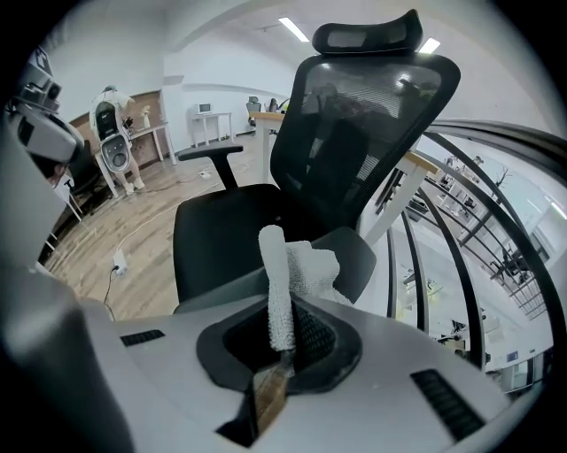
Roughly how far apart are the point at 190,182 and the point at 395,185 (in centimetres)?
225.7

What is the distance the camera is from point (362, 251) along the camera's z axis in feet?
0.52

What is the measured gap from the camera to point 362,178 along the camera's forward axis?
0.873ft

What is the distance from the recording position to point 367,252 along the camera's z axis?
0.16 metres

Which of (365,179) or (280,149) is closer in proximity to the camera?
(365,179)

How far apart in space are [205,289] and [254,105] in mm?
4576

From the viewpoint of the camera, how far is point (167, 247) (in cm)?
80.5

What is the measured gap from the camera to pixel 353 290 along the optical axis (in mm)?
122

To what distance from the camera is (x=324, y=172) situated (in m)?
0.35

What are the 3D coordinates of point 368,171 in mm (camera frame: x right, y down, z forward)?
(184, -125, 254)

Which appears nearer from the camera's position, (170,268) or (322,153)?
(322,153)

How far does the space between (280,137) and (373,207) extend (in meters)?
1.27

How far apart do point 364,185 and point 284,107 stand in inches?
28.26

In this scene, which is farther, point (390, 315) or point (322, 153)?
point (390, 315)

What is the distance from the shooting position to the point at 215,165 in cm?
46.7

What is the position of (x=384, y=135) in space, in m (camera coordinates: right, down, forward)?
(0.210, -0.193, 0.208)

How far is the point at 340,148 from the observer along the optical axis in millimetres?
296
